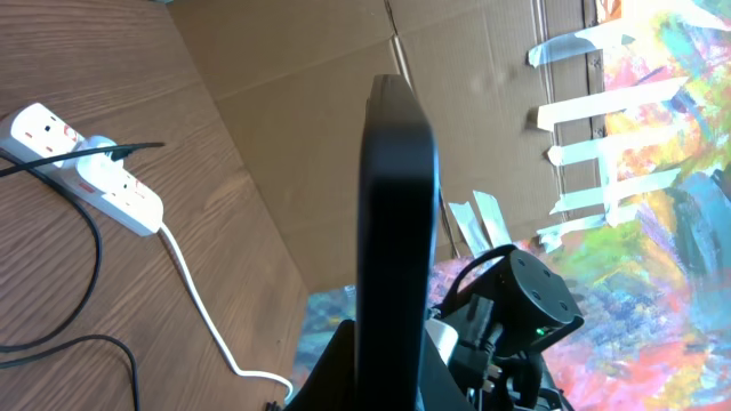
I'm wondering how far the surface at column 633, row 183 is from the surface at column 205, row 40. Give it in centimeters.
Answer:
109.2 centimeters
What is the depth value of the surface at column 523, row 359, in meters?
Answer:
0.284 meters
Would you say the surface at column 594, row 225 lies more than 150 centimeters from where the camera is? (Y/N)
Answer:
N
